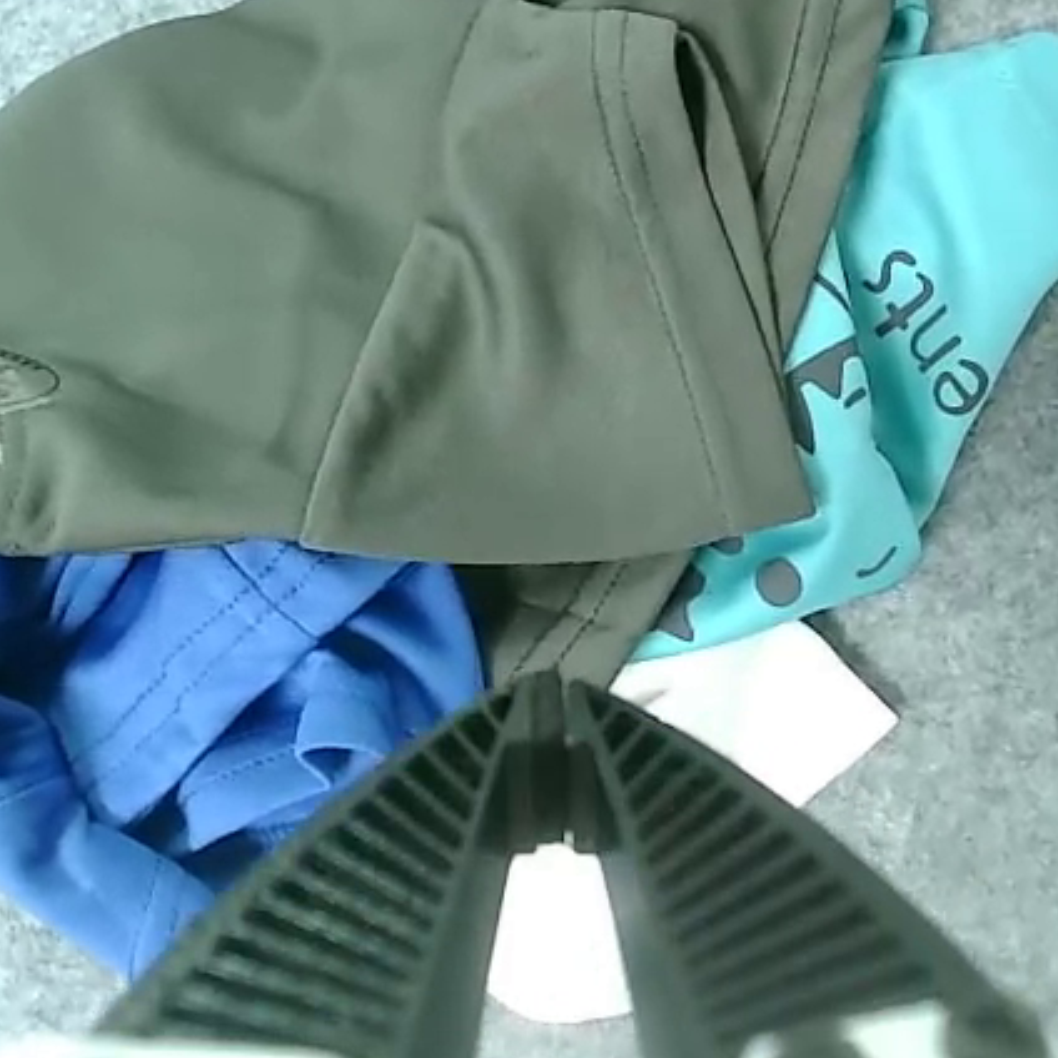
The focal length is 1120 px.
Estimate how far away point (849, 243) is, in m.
0.267
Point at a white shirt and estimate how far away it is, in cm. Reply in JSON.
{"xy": [759, 712], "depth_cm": 25.9}
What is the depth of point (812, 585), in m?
0.239
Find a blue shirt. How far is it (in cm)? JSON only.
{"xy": [138, 712], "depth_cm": 22.8}
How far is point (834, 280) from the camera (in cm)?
24.9
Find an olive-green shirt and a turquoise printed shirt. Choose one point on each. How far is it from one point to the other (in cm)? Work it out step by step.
Olive-green shirt: at (338, 288), depth ≈ 24.4 cm
Turquoise printed shirt: at (959, 240), depth ≈ 25.6 cm
Gap across the image ≈ 13.9 cm
Depth gap = 25.6 - 24.4 = 1.2 cm
Total distance = √(gap across the image² + depth gap²) = √(13.9² + 1.2²) = 14.0 cm
